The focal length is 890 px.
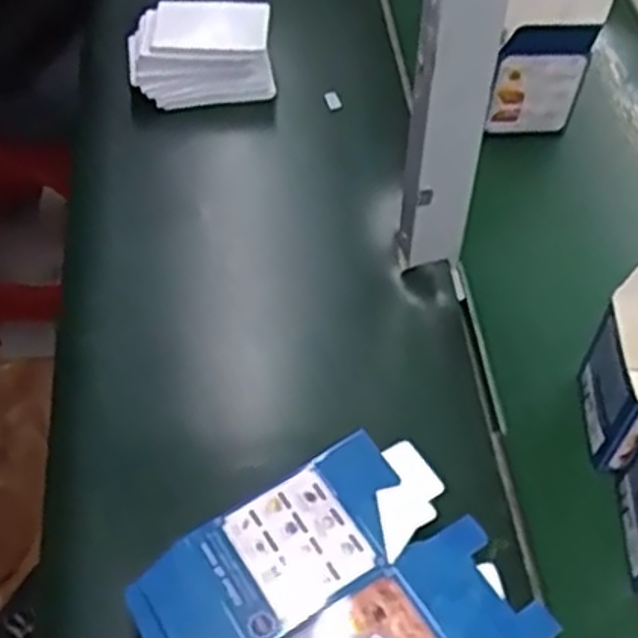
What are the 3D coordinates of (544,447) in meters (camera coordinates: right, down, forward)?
(0.161, 0.092, 0.650)

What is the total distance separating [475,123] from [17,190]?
37.84 inches

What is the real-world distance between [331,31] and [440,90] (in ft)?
1.00

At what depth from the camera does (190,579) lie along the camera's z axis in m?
0.51

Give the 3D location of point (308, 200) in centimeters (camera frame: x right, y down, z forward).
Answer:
(-1.0, -10.4, 78.8)

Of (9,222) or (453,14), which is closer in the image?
(453,14)

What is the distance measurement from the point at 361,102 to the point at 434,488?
406 mm

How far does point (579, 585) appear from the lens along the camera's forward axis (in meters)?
0.63

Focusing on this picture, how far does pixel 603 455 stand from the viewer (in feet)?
1.98

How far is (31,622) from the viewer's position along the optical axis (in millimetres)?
741

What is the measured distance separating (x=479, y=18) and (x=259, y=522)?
318mm

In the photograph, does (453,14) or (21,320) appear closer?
(453,14)

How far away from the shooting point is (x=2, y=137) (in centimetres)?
119.3

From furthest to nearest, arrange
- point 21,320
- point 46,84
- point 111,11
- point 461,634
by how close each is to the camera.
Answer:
point 21,320
point 46,84
point 111,11
point 461,634

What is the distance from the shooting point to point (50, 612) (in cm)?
74.4

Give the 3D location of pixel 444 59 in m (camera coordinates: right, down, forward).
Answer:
(0.075, -0.155, 0.535)

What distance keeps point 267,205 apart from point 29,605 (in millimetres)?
396

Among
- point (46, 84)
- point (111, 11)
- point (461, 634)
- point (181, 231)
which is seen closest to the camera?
point (461, 634)

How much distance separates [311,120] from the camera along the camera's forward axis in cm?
80.6

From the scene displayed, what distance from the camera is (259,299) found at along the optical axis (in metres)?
0.77

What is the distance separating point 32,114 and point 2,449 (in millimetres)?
459

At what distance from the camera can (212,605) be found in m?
0.50
